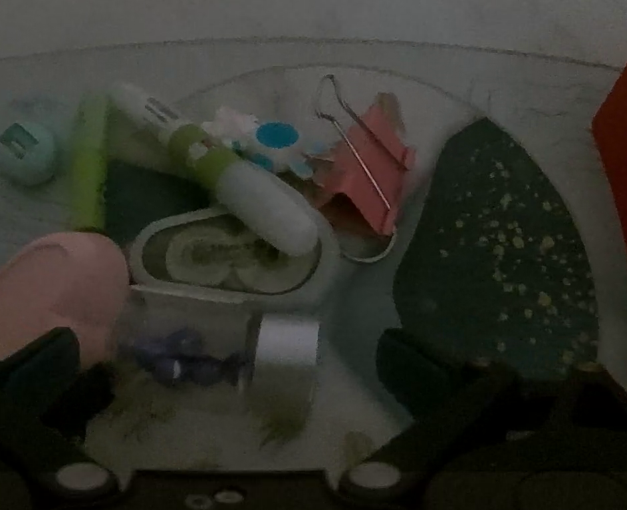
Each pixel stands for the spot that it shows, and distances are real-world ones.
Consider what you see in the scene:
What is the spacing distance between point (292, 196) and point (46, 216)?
0.390 feet

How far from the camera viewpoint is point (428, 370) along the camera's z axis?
11.0 centimetres

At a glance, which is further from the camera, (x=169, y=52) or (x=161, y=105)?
(x=169, y=52)

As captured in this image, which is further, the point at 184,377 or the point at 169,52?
the point at 169,52

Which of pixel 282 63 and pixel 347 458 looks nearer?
pixel 347 458

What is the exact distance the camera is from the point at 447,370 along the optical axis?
0.341ft

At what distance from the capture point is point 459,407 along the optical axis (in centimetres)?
8.1

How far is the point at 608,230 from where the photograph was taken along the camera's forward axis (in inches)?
8.67

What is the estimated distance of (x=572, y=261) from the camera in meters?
0.211

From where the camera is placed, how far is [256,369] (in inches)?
5.77

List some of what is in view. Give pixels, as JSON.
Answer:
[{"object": "small clear jar", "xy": [221, 339]}]

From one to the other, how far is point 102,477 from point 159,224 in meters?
0.147

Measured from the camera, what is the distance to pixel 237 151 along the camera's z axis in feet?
0.650

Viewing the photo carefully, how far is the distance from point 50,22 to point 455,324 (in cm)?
29.6

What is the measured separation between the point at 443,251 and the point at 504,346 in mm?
49

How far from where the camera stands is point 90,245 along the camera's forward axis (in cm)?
17.2

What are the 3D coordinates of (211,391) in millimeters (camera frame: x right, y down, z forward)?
(-37, 52, 180)

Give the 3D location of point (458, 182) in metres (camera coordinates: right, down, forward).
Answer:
(0.069, -0.033, 0.225)
